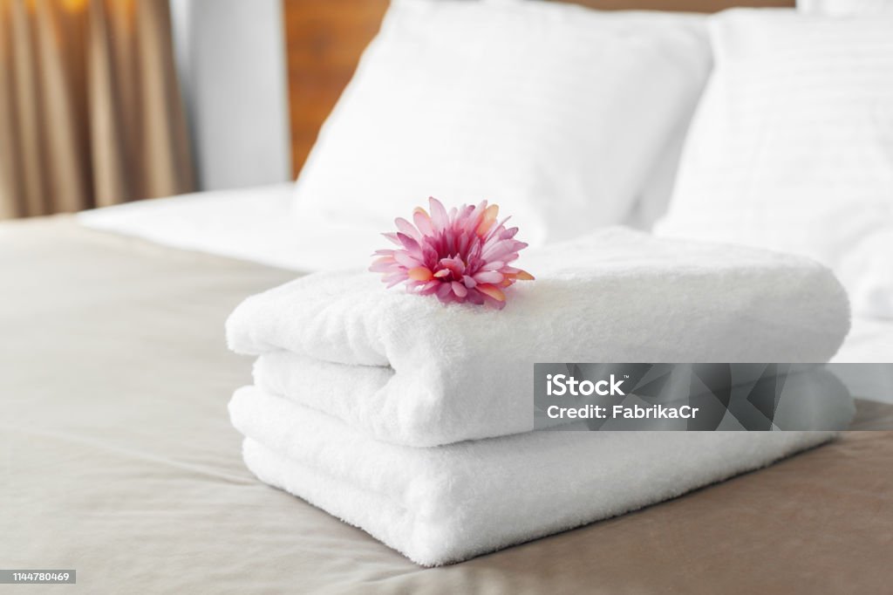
Please tell me the depth of the bottom folded towel seen at [484, 476] as seen from the camera. [m] 0.912 m
Depth to the stack of white towels, please. [m] 0.898 m
does the camera sit more than 2 m from the pink flower no
What distance is there between the pink flower seen at [453, 256] and the stack of white towels seen at [468, 389] in m? 0.091 m
Estimate the distance from the camera to the top folded towel seen at [540, 327]. [m] 0.933 m
What is the distance between the camera and pixel [75, 376] in m? 1.275 m
how far is it the bottom folded towel seen at [484, 476] to the top folded towel seen at [540, 327]
[m] 0.093 m
How far do you reckon pixel [654, 308] is from pixel [471, 402] in m? 0.152 m
